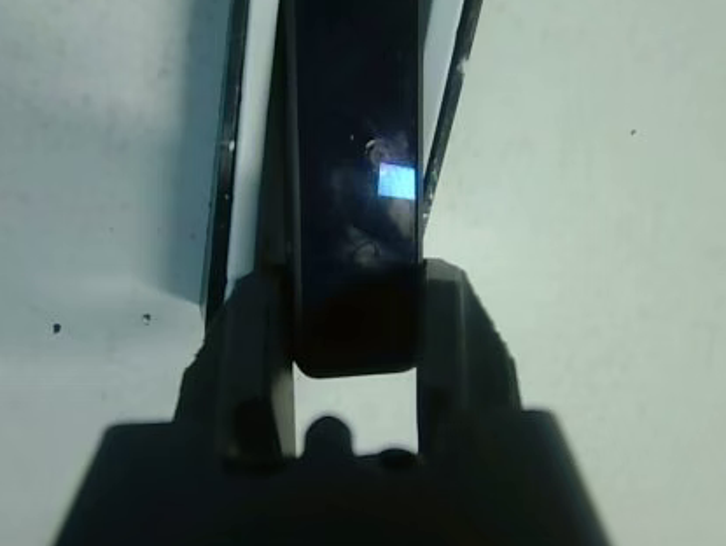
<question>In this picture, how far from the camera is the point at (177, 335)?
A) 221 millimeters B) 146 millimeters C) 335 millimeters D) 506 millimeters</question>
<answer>B)</answer>
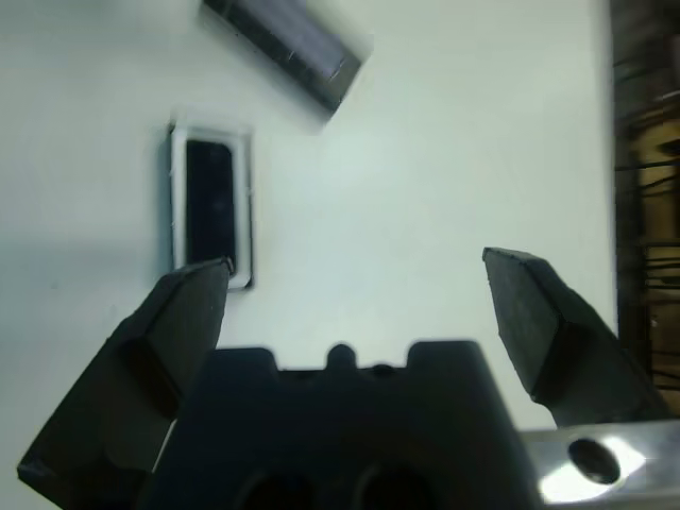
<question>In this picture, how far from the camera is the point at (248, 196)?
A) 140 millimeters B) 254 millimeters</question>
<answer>B)</answer>
